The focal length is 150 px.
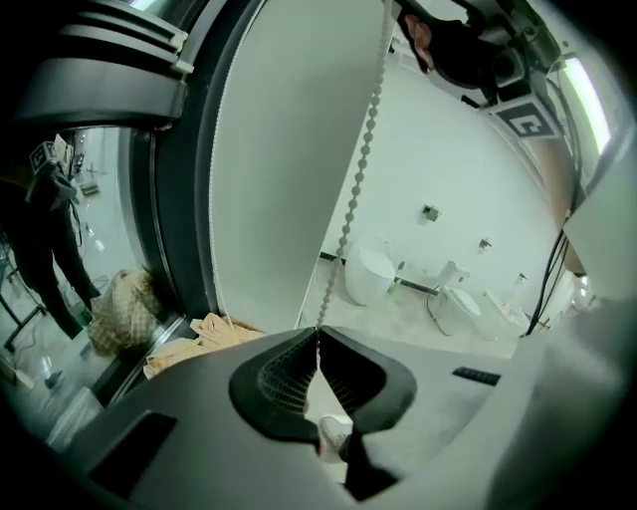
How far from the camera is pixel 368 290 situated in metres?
1.32

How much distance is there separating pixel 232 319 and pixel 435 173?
2036mm

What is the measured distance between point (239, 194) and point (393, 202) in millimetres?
1599

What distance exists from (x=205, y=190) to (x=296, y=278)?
0.23 meters

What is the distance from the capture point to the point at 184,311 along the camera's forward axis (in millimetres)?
384

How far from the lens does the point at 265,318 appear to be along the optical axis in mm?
373

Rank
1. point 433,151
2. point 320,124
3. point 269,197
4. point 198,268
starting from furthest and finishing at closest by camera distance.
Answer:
point 433,151 > point 198,268 > point 269,197 > point 320,124

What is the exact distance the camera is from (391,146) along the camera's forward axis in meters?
1.22

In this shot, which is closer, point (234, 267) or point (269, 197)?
point (269, 197)

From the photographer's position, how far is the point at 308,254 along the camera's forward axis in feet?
0.85

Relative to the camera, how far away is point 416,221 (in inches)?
58.68

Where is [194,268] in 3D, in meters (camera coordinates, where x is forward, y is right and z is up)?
(0.275, -0.273, -0.030)

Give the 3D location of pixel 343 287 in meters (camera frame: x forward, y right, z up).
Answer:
(1.544, 0.264, -0.343)

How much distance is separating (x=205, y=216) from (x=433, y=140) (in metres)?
2.01

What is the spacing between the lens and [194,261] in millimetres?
265

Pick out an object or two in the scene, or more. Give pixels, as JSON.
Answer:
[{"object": "chain", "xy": [362, 160]}]

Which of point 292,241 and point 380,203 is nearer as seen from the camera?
point 292,241

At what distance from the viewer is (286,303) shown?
12.97 inches
